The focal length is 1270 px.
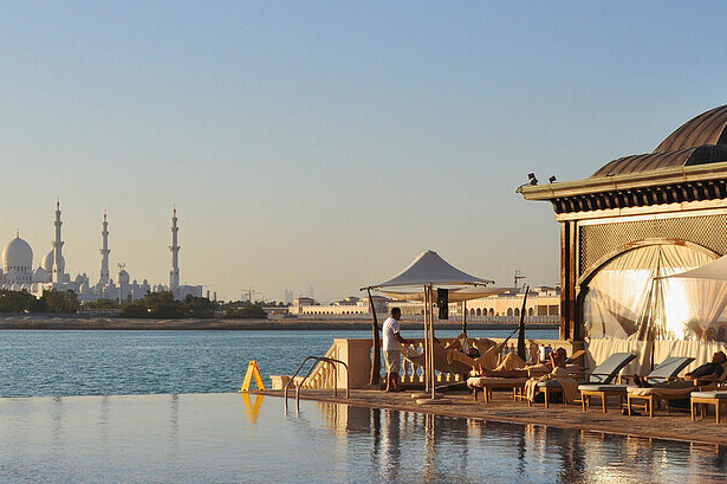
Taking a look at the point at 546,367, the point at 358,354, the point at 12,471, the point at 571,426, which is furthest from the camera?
the point at 358,354

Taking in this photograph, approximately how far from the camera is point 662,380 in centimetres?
2000

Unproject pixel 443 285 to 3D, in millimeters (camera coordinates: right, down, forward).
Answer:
(1608, 876, 25272)

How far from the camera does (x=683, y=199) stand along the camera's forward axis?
2269 cm

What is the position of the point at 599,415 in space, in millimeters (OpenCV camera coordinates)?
(3644, 2677, 19395)

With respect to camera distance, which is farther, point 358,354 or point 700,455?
point 358,354

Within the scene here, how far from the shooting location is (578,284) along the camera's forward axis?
2530 cm

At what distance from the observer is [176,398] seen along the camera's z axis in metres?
25.3

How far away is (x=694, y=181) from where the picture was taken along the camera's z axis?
2202 centimetres

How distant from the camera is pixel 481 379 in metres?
22.8

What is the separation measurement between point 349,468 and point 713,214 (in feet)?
36.7

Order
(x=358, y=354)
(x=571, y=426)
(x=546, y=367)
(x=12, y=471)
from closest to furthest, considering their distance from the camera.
(x=12, y=471) < (x=571, y=426) < (x=546, y=367) < (x=358, y=354)

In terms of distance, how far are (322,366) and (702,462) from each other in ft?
49.0

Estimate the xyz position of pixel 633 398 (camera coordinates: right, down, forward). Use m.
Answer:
(4.17, 2.41, 19.46)

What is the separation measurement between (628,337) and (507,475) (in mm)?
11866

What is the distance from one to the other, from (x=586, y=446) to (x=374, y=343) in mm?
10951

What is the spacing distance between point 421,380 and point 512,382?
477 centimetres

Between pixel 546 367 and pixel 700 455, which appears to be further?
pixel 546 367

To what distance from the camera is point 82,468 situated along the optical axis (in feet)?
43.9

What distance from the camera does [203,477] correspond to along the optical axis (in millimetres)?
12490

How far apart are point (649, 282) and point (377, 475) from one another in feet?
40.3

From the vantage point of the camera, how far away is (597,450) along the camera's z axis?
15060 millimetres

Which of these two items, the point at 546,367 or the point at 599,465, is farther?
the point at 546,367
